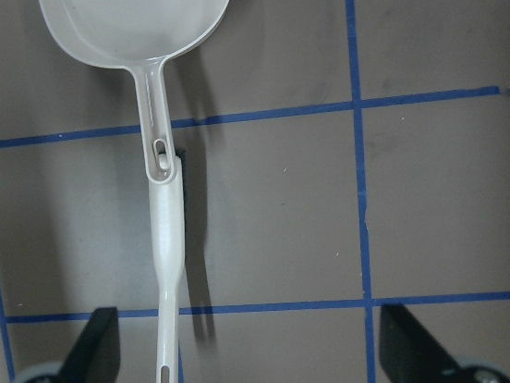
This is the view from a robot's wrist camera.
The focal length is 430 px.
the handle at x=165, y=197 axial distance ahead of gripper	315mm.
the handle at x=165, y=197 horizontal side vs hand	Left.
